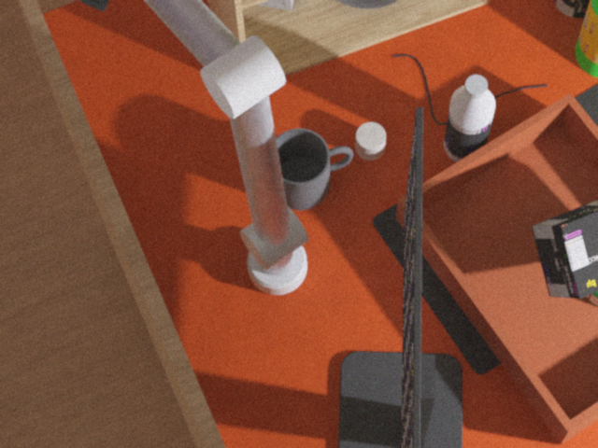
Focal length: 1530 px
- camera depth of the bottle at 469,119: 211 cm
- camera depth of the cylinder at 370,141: 222 cm
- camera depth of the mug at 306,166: 224 cm
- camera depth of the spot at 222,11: 221 cm
